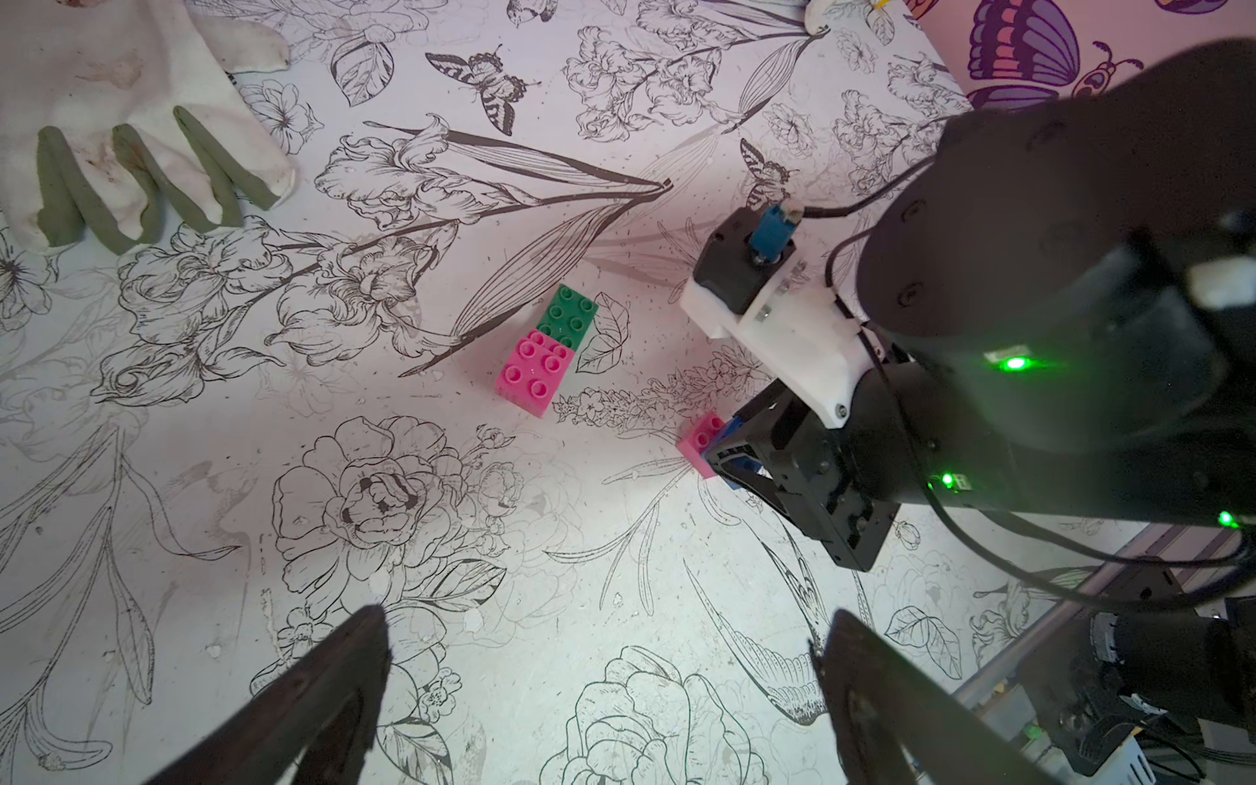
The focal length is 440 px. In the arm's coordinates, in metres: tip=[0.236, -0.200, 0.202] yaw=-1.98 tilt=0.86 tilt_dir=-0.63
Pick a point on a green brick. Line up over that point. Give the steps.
Green brick: pixel (568, 316)
Spot straight below the gripper: (530, 589)
Offset right in the picture ≈ 0.014 m
Offset up in the picture ≈ 0.164 m
Picture right, in the arm's axes = (cos(yaw), sin(yaw)) = (cos(-1.98), sin(-1.98)) = (-0.398, -0.917)
Picture up, in the arm's axes = (-sin(yaw), cos(yaw)) = (0.917, -0.398)
Move = offset right × picture right + offset up × picture up = 0.014 × (-0.398, -0.917) + 0.164 × (0.917, -0.398) = (0.145, -0.078) m
Target = tip + move = (0.236, -0.200) + (0.145, -0.078) = (0.381, -0.278) m
Length of the move = √(0.145² + (-0.078)²) = 0.165 m
Lined up before moving (within 0.02 m)? 0.165 ≥ 0.02, so no
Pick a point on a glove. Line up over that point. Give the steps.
Glove: pixel (137, 137)
Spot straight below the gripper: (530, 589)
Offset right in the picture ≈ -0.264 m
Offset up in the picture ≈ 0.250 m
Picture right, in the arm's axes = (cos(yaw), sin(yaw)) = (cos(-1.98), sin(-1.98)) = (-0.398, -0.917)
Picture up, in the arm's axes = (-sin(yaw), cos(yaw)) = (0.917, -0.398)
Move = offset right × picture right + offset up × picture up = -0.264 × (-0.398, -0.917) + 0.250 × (0.917, -0.398) = (0.334, 0.143) m
Target = tip + move = (0.236, -0.200) + (0.334, 0.143) = (0.570, -0.057) m
Length of the move = √(0.334² + 0.143²) = 0.363 m
Lined up before moving (within 0.02 m)? 0.363 ≥ 0.02, so no
